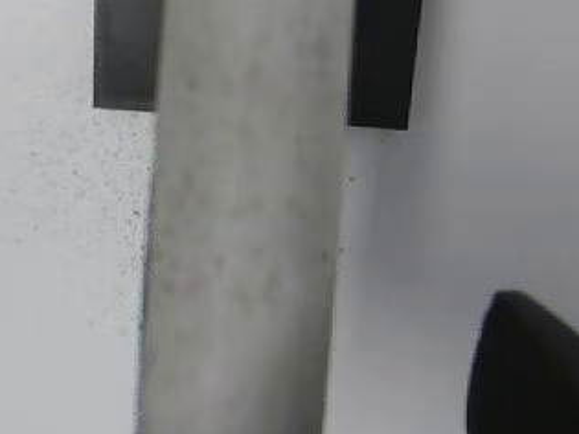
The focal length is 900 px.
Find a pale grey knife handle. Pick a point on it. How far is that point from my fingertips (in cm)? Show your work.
Where the fingertips would meet: at (228, 374), depth: about 12.1 cm
Pale grey knife handle: at (234, 331), depth: about 9.1 cm
Ahead = object depth - fingertip depth = 9.1 - 12.1 = -3.0 cm
Right of the fingertips: about 0.1 cm
Down from the fingertips: about -1.1 cm
Straight-line distance = sqrt(ahead^2 + right^2 + down^2) = sqrt((-3.0)^2 + 0.1^2 + (-1.1)^2) = 3.2 cm
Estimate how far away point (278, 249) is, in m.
0.090
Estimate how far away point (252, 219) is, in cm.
8.9
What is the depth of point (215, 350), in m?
0.091
